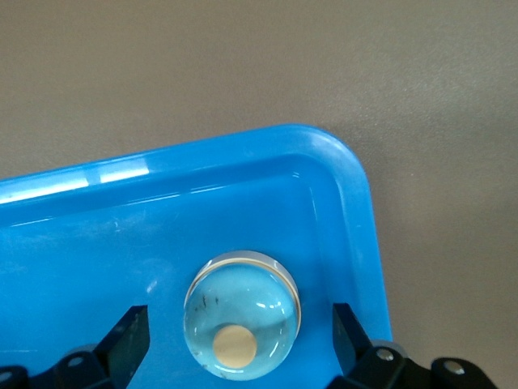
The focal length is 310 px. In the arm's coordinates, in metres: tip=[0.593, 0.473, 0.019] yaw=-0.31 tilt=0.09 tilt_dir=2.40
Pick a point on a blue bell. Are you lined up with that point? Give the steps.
Blue bell: at (242, 314)
Spot straight below the gripper: (240, 309)
Gap right in the image ≈ 0.003 m
Gap up in the image ≈ 0.004 m
Image right, in the arm's axes = (cos(yaw), sin(yaw)) = (cos(-0.31), sin(-0.31)) = (0.952, -0.305)
Image up, in the arm's axes = (-sin(yaw), cos(yaw)) = (0.305, 0.952)
Move = gap right * image right + gap up * image up = 0.003 * (0.952, -0.305) + 0.004 * (0.305, 0.952) = (0.004, 0.003) m
Target = tip + move = (0.593, 0.473) + (0.004, 0.003) = (0.597, 0.476) m
Distance to move = sqrt(0.004^2 + 0.003^2) = 0.005 m
Lined up (within 0.02 m)? 0.005 < 0.02, so yes
